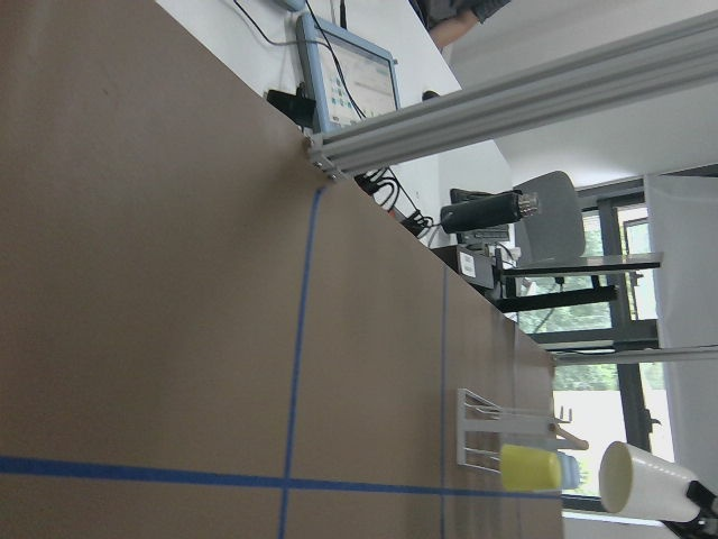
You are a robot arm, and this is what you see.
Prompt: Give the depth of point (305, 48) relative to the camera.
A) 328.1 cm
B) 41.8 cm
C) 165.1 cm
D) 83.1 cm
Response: D)

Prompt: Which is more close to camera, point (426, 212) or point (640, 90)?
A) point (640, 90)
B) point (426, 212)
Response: A)

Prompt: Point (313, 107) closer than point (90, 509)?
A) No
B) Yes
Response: A)

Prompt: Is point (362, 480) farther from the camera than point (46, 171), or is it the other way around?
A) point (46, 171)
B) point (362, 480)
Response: B)

